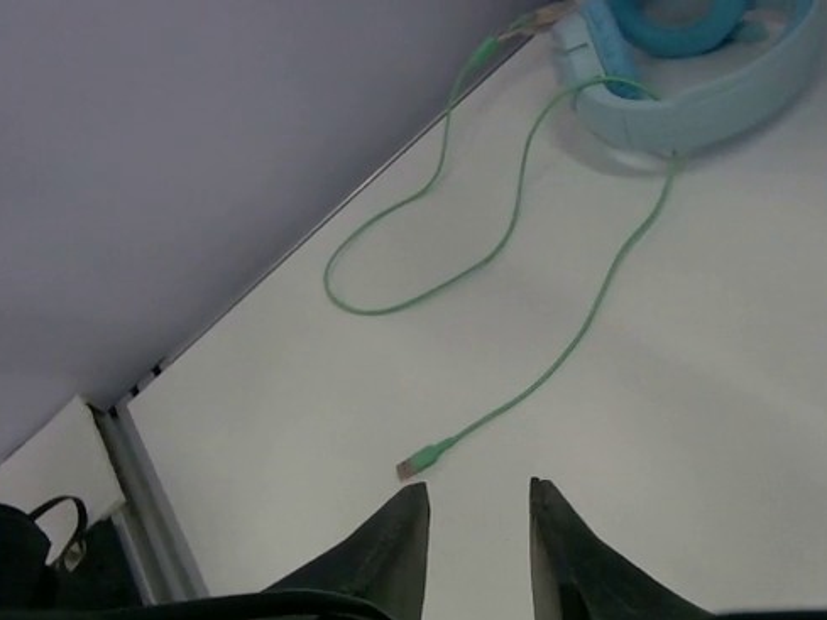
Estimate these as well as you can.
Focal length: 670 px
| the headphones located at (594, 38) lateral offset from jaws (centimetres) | right 7 |
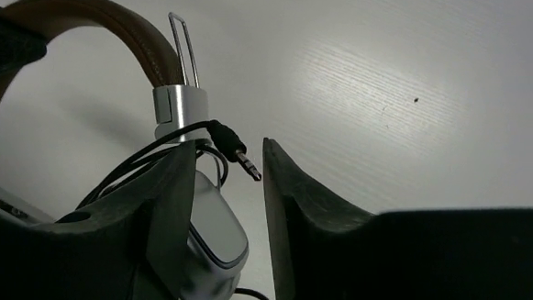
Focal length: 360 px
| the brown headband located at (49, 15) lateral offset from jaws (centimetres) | left 9 |
